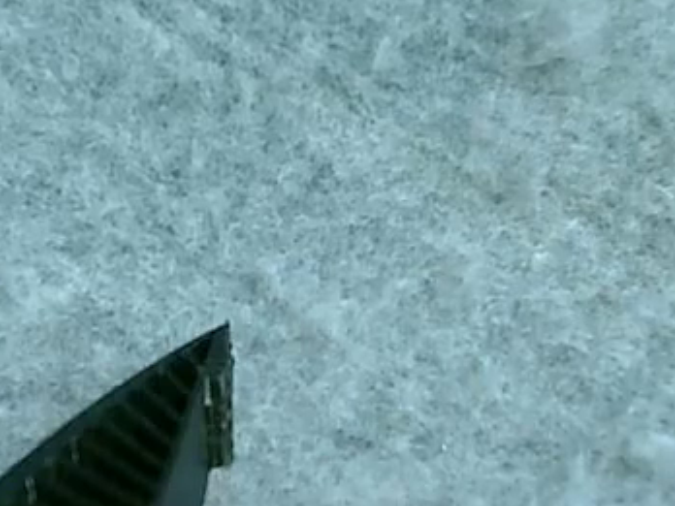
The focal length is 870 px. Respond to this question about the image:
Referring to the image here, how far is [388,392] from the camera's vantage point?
0.143 meters

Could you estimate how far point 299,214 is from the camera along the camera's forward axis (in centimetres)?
13.4

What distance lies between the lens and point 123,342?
0.133 m

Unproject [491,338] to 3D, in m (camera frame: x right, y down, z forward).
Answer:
(0.025, 0.014, 0.144)

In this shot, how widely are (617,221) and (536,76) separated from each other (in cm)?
2.7

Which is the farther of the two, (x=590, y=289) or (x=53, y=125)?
(x=590, y=289)

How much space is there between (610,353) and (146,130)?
8.3cm

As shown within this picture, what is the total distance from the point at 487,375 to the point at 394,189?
0.115 feet

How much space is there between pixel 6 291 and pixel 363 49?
6.4 cm

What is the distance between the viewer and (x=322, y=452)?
14.3cm

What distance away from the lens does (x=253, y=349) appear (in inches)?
5.40

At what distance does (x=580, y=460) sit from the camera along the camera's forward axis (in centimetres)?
15.2

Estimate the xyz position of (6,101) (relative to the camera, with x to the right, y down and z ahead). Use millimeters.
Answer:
(-47, -22, 123)

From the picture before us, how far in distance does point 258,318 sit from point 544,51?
0.060m

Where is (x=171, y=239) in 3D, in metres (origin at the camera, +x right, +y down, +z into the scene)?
(-0.025, -0.002, 0.131)

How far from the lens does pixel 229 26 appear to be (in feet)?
0.414

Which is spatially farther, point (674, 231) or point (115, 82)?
point (674, 231)

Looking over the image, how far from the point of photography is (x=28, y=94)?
0.403 ft

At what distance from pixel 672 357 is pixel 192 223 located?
83 millimetres

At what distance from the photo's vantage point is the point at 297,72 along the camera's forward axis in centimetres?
12.9
